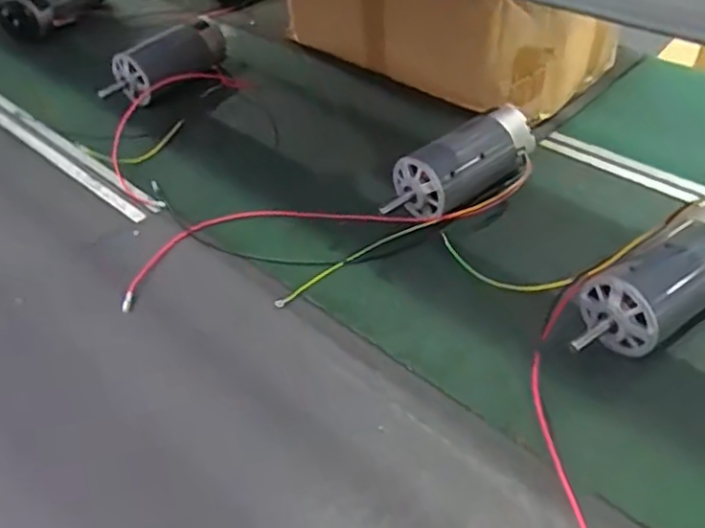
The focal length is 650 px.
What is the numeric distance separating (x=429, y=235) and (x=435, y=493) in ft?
1.011

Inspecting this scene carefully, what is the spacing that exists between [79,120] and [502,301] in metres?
0.703

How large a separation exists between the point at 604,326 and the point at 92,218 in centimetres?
59.5

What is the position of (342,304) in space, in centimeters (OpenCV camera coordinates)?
(-1.0, 4.1, 66.4)

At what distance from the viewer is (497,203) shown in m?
0.753

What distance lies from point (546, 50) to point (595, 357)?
0.445 metres

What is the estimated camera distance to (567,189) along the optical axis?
0.839 m

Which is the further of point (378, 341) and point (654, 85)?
point (654, 85)

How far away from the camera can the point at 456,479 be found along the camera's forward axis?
519 mm

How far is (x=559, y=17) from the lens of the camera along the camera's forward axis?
81.1cm

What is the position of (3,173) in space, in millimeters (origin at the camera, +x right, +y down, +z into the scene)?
(-473, -122, 890)

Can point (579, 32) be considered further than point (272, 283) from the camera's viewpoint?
Yes

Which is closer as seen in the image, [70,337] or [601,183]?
[70,337]

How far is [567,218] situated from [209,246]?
1.313ft

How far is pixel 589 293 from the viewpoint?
0.601 metres

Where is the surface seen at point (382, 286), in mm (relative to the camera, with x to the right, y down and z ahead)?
(32, 23, 682)

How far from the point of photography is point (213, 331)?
2.131ft

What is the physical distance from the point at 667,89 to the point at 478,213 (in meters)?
0.513

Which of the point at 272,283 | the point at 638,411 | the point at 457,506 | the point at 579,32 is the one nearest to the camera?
the point at 457,506

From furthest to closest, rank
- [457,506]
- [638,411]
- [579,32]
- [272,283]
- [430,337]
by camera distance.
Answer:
1. [579,32]
2. [272,283]
3. [430,337]
4. [638,411]
5. [457,506]

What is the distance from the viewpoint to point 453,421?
55.9cm

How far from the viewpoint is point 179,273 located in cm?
70.5

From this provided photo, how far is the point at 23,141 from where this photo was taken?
931mm
